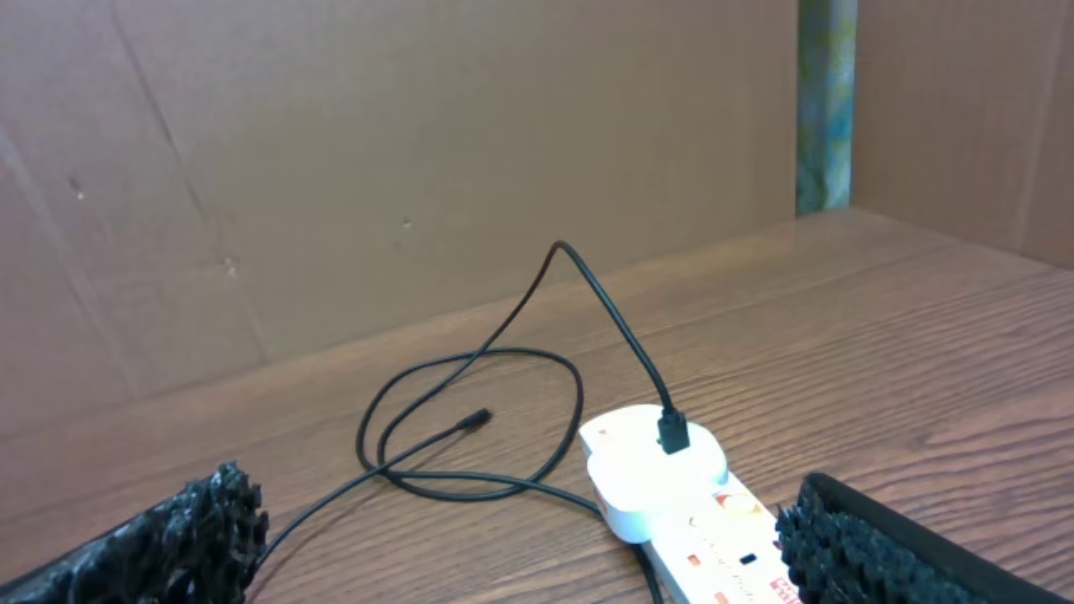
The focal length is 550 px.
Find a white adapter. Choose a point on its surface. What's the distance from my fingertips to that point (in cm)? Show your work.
Where the fingertips would meet: pixel (531, 499), depth: about 9.5 cm
White adapter: pixel (680, 509), depth: about 26.9 cm
Forward = object depth - fingertip depth = 26.9 - 9.5 = 17.4 cm
Right of the fingertips: about 7.3 cm
Down from the fingertips: about 6.9 cm
Distance = sqrt(forward^2 + right^2 + down^2) = sqrt(17.4^2 + 7.3^2 + 6.9^2) = 20.1 cm
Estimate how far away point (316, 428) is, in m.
0.471
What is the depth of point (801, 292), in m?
0.509
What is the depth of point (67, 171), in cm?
51.1
